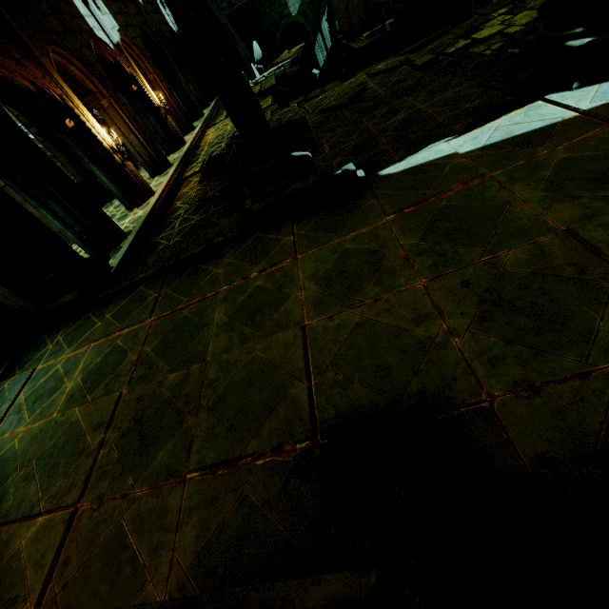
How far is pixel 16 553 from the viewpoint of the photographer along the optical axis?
250 centimetres

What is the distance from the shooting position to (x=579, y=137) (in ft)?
9.76

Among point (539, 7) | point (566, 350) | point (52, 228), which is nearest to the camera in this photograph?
point (566, 350)

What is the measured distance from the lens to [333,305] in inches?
113

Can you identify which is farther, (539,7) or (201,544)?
(539,7)

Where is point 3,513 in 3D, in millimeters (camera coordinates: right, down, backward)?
(-2845, 1973, -2877)

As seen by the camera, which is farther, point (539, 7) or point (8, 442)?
point (539, 7)

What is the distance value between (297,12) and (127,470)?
4012cm

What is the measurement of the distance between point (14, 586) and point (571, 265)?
4.75 m

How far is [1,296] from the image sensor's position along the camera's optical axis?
4871 mm

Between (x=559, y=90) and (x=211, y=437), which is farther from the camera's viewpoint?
(x=559, y=90)

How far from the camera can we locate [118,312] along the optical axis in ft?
15.3

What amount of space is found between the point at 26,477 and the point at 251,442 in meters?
2.65

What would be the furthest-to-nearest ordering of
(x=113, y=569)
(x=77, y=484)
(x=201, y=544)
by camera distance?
(x=77, y=484) > (x=113, y=569) > (x=201, y=544)

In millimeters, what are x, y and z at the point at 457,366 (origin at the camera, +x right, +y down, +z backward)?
(1019, 416, -2031)

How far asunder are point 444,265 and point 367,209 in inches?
55.3

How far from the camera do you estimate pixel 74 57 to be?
33.1ft

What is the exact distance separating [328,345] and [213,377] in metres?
1.15

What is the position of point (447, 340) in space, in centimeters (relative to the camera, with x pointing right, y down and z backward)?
(103, 26, -218)

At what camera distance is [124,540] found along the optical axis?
7.30 ft

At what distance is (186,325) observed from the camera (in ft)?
12.3

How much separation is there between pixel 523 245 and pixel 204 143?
15959mm

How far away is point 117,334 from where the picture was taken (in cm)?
430
